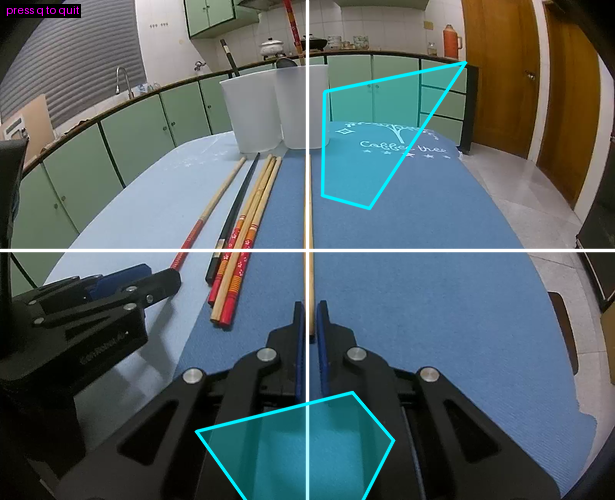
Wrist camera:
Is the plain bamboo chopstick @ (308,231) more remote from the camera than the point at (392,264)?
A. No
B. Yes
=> B. Yes
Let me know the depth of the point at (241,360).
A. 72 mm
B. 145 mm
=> A. 72 mm
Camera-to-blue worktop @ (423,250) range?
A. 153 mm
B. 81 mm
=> A. 153 mm
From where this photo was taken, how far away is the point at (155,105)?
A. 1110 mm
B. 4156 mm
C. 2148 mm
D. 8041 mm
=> A. 1110 mm
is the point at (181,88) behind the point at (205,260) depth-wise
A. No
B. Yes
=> B. Yes
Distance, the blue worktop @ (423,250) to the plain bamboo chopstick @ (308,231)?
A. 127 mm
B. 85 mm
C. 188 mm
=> B. 85 mm
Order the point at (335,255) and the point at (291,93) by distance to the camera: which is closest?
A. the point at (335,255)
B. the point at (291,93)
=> A. the point at (335,255)
